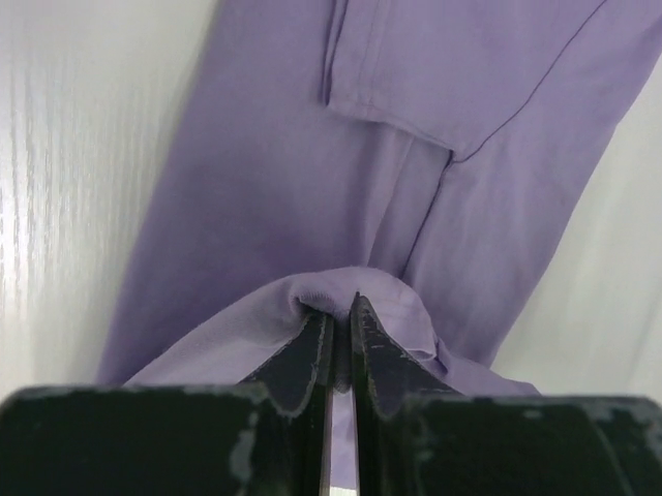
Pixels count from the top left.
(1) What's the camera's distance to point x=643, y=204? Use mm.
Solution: approximately 326 mm
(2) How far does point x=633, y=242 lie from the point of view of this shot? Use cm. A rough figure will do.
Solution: approximately 34 cm
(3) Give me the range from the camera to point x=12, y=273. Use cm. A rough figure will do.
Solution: approximately 18 cm
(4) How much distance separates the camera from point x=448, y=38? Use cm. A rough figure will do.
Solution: approximately 22 cm
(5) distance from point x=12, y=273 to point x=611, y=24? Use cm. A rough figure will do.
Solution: approximately 33 cm
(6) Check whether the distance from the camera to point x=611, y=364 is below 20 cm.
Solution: no
